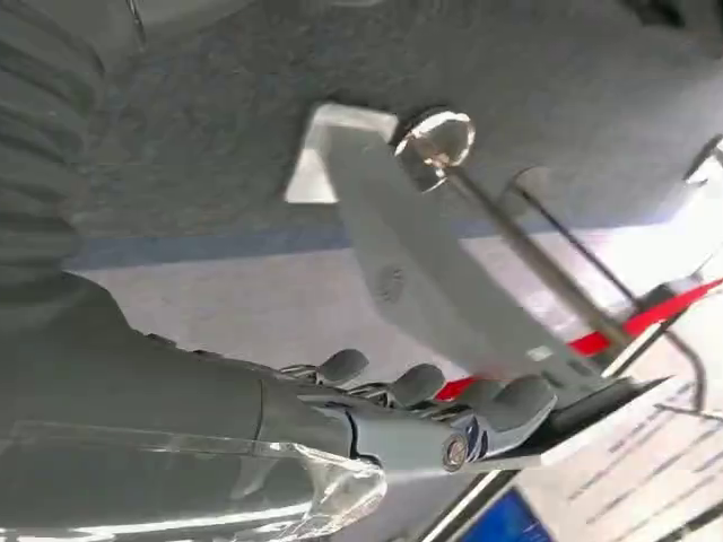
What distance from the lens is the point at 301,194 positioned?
154.6 cm

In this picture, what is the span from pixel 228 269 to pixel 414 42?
3.010 ft

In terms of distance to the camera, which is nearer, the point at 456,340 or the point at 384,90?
the point at 456,340

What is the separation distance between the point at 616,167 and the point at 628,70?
0.642 metres

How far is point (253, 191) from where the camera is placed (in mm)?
1488

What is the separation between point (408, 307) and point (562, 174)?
1.496 metres

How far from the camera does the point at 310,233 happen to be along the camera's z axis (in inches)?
68.09

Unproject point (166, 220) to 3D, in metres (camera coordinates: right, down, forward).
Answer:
(-0.540, -0.140, 1.419)

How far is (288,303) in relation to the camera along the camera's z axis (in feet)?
6.342

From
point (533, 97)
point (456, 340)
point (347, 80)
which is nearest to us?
point (456, 340)

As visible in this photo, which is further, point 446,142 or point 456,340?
point 446,142

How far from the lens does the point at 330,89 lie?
1368 mm

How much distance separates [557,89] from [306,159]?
1064mm

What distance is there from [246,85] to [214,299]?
0.771 m

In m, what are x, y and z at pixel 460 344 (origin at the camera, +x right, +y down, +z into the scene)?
(0.215, 0.160, 1.041)

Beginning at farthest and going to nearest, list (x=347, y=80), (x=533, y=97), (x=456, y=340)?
(x=533, y=97) > (x=347, y=80) > (x=456, y=340)

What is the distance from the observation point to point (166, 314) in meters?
1.678

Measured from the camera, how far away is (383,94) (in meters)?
1.466

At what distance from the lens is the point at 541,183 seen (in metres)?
2.237

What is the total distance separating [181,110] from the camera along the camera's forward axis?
1216 millimetres

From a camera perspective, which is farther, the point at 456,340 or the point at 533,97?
the point at 533,97

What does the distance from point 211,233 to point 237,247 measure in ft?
0.373

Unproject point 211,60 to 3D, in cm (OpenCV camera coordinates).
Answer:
(-34.4, -48.9, 116.8)
